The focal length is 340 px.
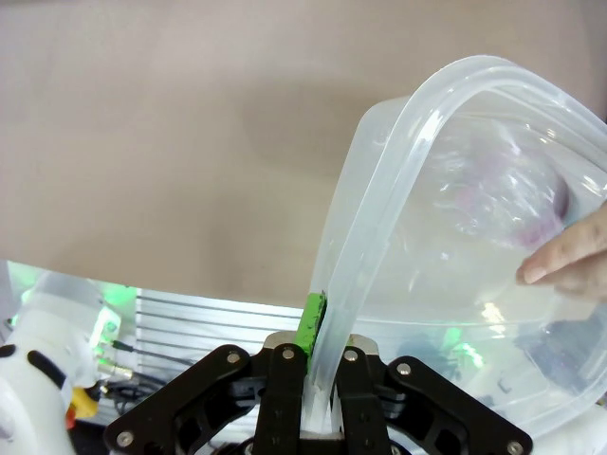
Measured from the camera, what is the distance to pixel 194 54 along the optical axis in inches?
10.27

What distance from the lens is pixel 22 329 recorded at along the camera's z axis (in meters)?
0.33

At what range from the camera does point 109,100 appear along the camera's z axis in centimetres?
25.9

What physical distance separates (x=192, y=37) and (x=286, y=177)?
0.16 metres

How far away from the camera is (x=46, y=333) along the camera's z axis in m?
0.34

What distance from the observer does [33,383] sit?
0.27 metres

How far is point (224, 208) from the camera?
321 millimetres

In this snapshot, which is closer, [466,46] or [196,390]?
[196,390]

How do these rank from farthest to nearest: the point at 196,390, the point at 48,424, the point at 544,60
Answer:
the point at 544,60 → the point at 48,424 → the point at 196,390

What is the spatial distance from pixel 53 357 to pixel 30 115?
0.28m

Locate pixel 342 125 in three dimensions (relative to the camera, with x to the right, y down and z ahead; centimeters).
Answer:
(3.7, -10.1, 31.3)

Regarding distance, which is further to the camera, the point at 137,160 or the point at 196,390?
the point at 137,160

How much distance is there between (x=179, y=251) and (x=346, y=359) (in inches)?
10.14

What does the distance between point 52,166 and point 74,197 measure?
0.129 feet

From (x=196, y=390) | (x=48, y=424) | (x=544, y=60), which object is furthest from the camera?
(x=544, y=60)

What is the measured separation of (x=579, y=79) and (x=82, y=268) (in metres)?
0.69

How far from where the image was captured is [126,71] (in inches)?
9.93

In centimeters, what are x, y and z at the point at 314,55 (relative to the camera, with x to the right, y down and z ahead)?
(1.0, -16.0, 28.2)

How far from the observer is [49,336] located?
1.117 ft

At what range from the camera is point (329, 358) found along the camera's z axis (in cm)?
11.7

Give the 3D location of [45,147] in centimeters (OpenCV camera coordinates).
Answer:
(-24.9, -8.2, 25.8)

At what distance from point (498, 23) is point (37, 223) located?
550mm

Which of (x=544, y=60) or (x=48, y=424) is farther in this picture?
(x=544, y=60)
